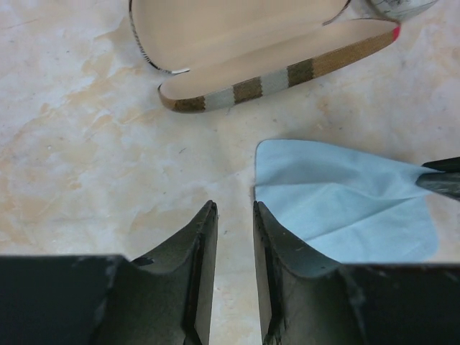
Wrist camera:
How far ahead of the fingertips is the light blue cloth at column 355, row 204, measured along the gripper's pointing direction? Approximately 1.5 in
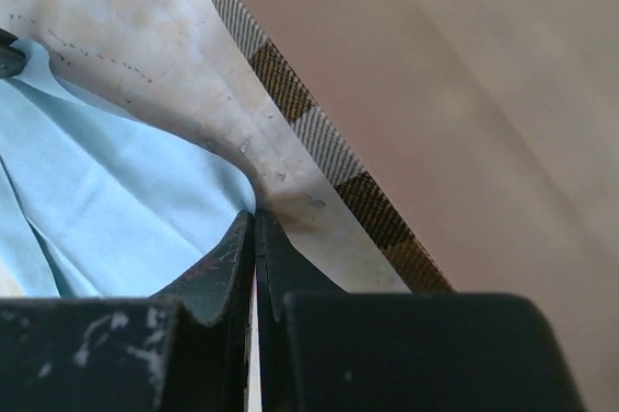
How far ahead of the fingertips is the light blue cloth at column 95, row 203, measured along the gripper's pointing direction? Approximately 0.7 in
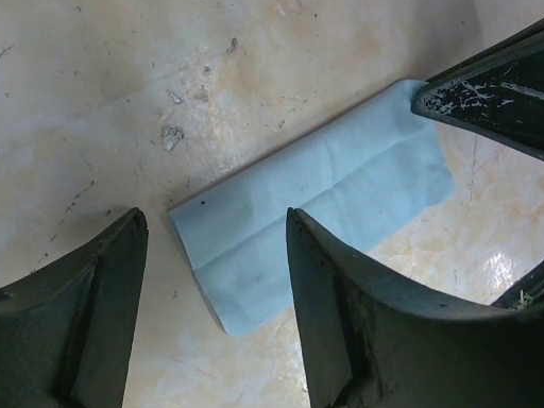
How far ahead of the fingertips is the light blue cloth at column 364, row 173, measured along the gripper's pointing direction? Approximately 1.6 in
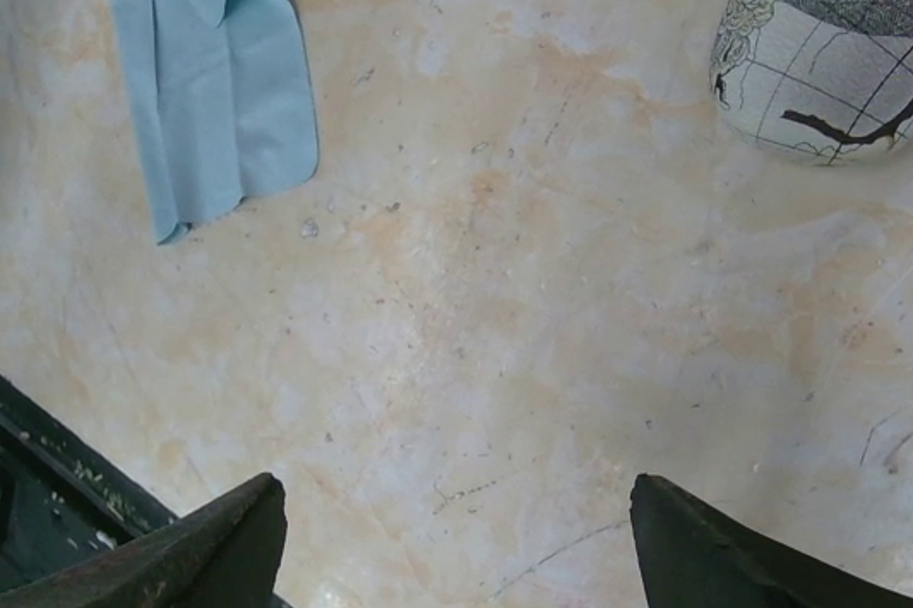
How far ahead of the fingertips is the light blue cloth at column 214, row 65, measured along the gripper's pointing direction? Approximately 8.9 in
